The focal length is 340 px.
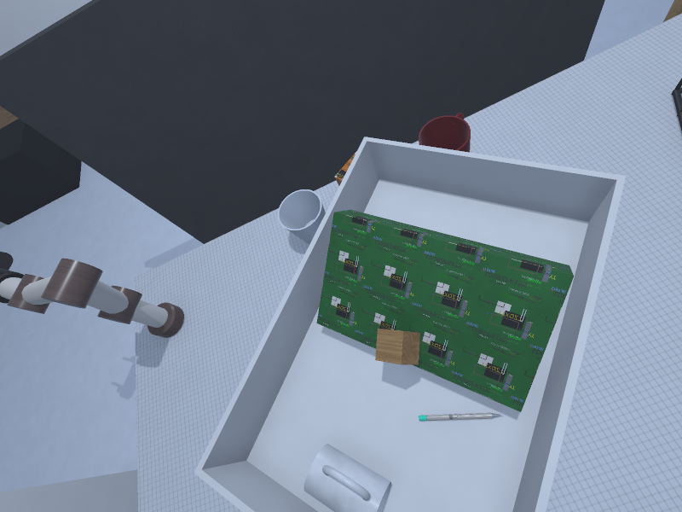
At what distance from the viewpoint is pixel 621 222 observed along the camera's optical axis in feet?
1.834

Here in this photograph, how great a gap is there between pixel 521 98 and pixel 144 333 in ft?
3.105

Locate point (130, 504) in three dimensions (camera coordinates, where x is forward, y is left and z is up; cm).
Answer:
(117.9, 71.9, -85.0)

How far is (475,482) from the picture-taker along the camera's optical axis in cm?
47.6

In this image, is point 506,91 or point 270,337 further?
point 506,91

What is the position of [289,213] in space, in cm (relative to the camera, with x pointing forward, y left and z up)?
(69.3, 10.4, 8.5)

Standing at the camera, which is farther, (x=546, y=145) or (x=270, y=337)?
(x=546, y=145)

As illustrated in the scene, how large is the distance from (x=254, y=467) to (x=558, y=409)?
18.19 inches

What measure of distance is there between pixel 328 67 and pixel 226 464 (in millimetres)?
862

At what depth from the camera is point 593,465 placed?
1.474ft

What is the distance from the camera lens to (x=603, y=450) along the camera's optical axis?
1.484 feet

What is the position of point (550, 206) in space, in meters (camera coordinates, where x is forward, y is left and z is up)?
(0.579, -0.352, 0.082)

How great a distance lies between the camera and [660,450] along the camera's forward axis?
436 mm

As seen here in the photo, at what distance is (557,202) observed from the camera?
56.2 cm

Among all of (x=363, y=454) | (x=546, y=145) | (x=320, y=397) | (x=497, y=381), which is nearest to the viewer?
(x=497, y=381)

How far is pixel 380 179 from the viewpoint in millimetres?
732

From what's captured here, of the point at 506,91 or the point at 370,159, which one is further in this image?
the point at 506,91

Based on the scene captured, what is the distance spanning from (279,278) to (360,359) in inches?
9.41

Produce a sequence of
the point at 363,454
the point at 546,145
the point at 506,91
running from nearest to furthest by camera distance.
the point at 363,454, the point at 546,145, the point at 506,91

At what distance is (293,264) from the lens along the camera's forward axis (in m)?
0.714

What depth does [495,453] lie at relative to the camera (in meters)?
0.483

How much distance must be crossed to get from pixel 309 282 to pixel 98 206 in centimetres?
199.7

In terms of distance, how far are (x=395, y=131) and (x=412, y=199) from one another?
50.0 centimetres
